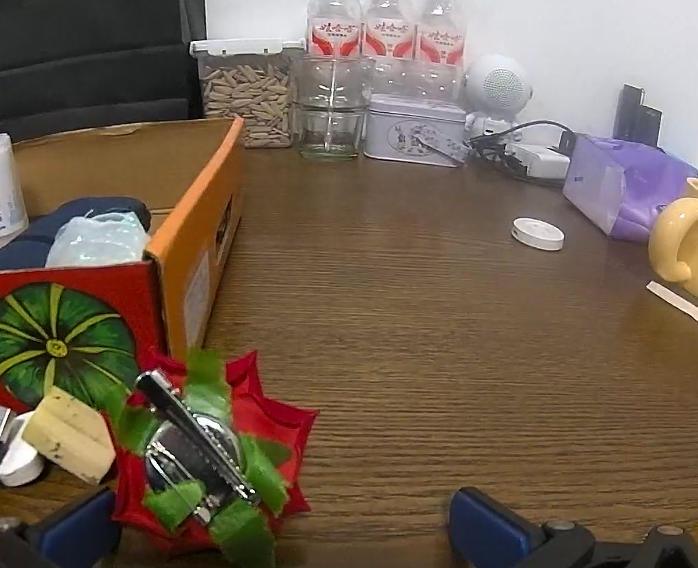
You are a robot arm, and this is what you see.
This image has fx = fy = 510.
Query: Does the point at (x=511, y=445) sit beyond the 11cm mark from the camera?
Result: Yes.
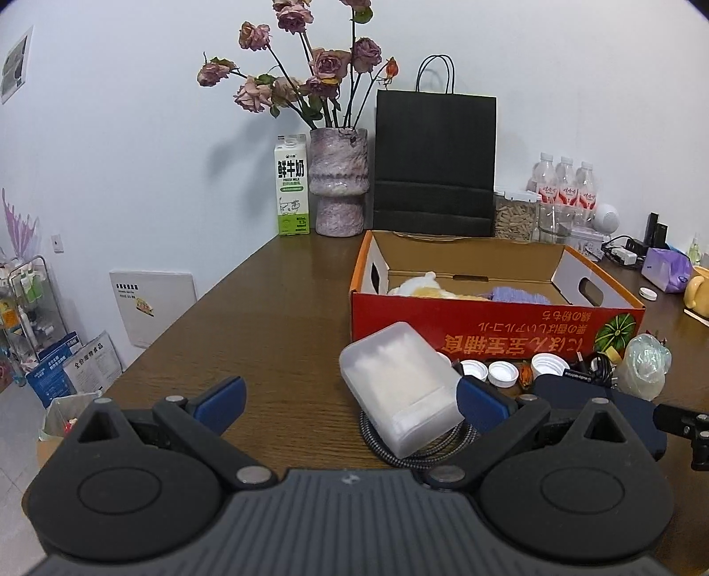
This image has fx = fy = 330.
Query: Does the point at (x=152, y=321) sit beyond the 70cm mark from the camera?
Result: Yes.
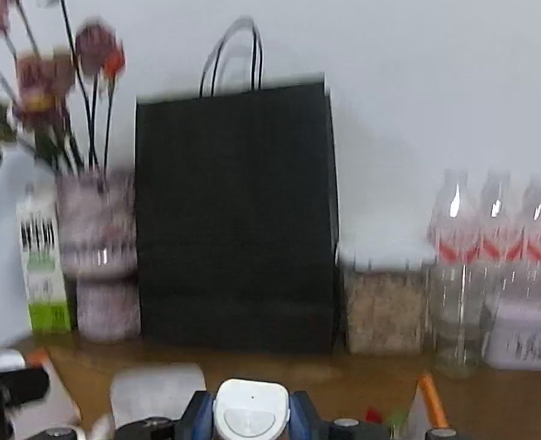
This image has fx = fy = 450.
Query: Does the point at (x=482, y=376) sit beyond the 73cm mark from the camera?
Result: No.
